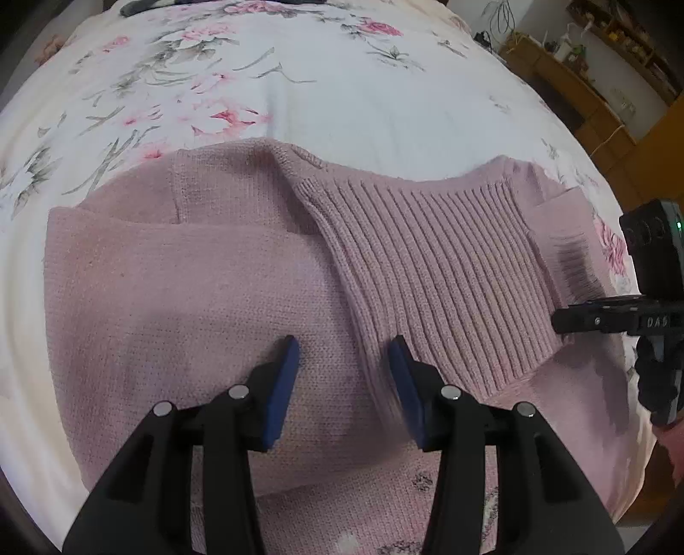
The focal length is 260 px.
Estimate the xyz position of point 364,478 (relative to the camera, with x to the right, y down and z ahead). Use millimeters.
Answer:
(9, 90, 95)

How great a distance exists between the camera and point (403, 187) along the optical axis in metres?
0.155

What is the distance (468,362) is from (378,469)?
7.1 centimetres

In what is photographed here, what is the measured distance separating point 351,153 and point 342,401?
0.157m

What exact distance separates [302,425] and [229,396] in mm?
39

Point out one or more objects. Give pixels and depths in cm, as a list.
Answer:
- floral bedsheet (324, 98): 19.4 cm
- pink knit sweater (240, 273): 11.8 cm

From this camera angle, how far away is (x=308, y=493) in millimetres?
87

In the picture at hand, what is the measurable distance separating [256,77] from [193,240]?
18.7 cm

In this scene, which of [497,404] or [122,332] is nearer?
[122,332]

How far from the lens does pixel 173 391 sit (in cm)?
8.8

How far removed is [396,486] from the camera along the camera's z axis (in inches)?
3.76

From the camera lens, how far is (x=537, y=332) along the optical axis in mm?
139

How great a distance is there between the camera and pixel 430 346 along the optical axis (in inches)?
4.80

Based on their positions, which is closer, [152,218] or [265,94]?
[152,218]

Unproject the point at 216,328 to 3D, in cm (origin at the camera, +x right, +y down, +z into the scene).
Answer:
(-5.6, 2.1, 10.5)

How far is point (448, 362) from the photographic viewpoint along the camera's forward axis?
0.396 feet

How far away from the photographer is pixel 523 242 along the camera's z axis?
166 mm

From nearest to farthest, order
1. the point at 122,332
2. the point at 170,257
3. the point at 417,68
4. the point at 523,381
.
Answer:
the point at 122,332
the point at 170,257
the point at 523,381
the point at 417,68
